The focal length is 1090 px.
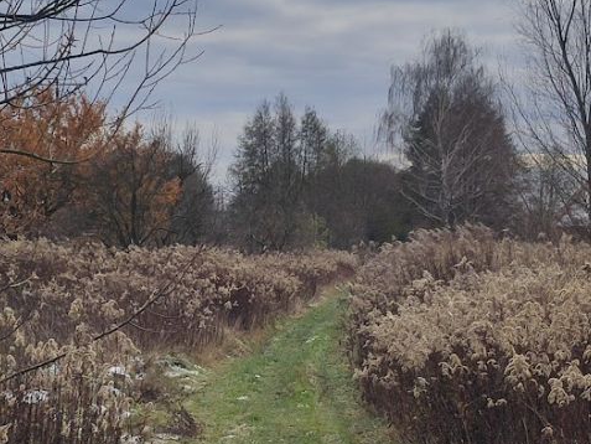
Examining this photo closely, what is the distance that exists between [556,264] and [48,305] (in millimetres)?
7323

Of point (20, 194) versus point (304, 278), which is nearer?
point (20, 194)

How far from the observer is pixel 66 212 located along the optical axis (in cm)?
2987

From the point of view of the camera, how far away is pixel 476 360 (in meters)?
9.69

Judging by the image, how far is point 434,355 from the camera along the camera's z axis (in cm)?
1101

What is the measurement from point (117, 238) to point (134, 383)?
58.7 feet

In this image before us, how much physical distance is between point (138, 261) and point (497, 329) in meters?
13.9

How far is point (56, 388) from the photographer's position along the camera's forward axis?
8.64 m

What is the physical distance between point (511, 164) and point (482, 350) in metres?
33.7

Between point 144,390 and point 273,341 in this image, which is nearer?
point 144,390

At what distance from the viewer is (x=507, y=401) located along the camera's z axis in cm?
900

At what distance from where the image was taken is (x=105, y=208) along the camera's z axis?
30.1 m

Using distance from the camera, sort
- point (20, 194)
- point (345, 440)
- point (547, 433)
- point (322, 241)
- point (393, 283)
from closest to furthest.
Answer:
point (20, 194) < point (547, 433) < point (345, 440) < point (393, 283) < point (322, 241)

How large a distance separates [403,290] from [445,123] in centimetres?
2263

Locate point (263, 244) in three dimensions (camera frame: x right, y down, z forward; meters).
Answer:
(-1.46, 1.03, 49.08)

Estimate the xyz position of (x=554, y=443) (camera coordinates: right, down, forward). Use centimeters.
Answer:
(176, 151, 750)

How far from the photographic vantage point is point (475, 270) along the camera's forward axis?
17651 mm

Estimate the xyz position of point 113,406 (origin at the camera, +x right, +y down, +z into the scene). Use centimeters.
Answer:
(-149, 151, 883)

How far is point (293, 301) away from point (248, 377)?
1343 centimetres

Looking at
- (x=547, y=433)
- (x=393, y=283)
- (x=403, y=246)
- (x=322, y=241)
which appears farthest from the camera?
(x=322, y=241)

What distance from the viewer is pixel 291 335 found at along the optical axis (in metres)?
24.1

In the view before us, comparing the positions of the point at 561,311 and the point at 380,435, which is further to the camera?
the point at 380,435

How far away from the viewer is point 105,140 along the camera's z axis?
15.1 feet
